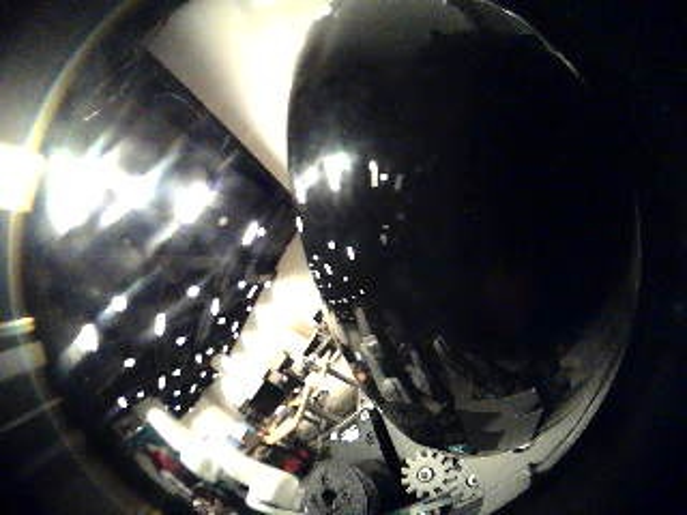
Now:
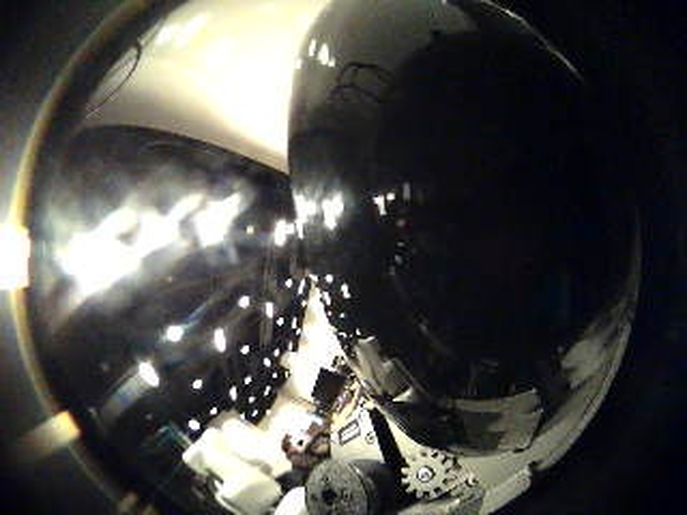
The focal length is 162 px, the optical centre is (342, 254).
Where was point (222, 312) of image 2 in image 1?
[169, 295]
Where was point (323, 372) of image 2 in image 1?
[266, 383]
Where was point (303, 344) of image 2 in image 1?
[238, 350]
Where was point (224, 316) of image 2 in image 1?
[170, 300]
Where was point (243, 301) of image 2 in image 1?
[192, 290]
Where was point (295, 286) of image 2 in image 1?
[246, 289]
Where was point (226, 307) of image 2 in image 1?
[174, 292]
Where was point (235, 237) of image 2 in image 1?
[205, 222]
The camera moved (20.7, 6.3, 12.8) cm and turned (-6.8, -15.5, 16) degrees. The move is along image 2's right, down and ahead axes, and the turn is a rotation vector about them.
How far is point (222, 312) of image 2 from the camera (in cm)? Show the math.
Same point in image 1: (169, 295)
Lens distortion: too large to triangulate
Depth ≈ 297.1 cm
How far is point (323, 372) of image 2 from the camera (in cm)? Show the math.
Same point in image 1: (266, 383)
Lens distortion: too large to triangulate
Depth ≈ 165.9 cm
